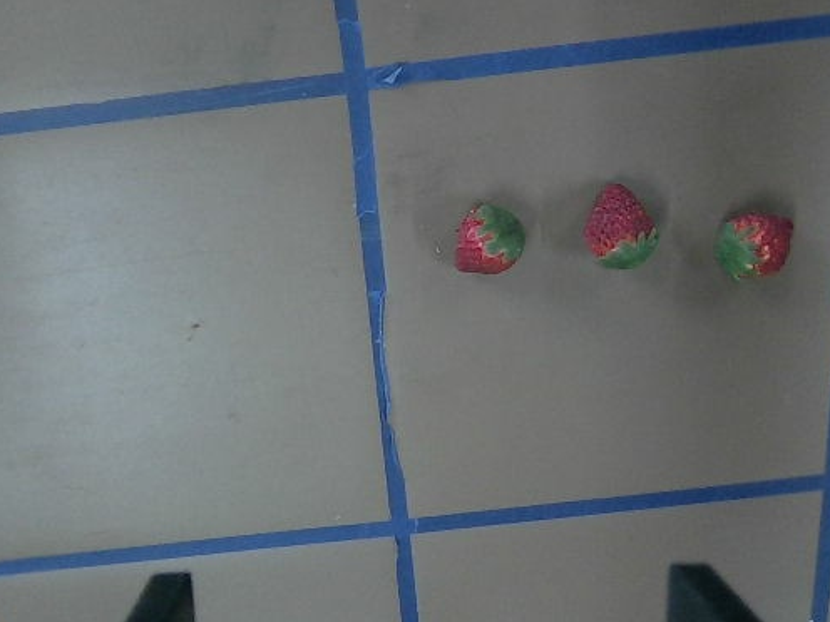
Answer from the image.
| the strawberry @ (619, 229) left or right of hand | Right |
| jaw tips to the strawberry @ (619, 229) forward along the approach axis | 20cm |
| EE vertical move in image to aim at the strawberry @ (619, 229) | Up |
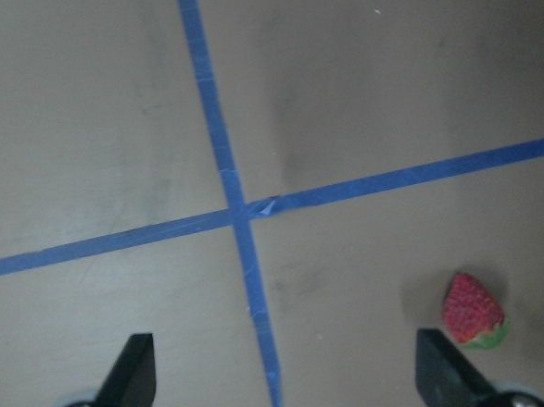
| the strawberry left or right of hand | Right |
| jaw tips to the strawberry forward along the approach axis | 6cm |
